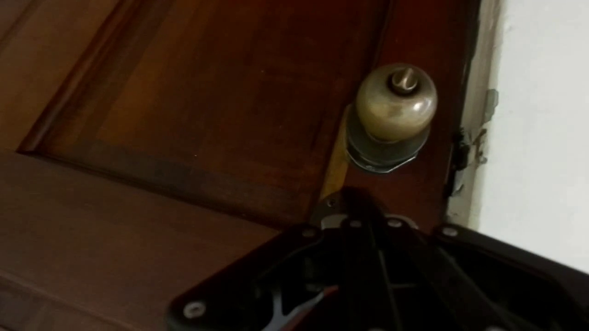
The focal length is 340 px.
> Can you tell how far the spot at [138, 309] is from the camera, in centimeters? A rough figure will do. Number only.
25
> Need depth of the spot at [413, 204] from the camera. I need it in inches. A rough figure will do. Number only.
10
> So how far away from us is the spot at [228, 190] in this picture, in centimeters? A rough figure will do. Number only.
29
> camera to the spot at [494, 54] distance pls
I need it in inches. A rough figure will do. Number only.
11
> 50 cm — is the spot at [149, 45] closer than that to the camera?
yes
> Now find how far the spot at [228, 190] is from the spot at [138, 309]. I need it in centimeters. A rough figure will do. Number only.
11
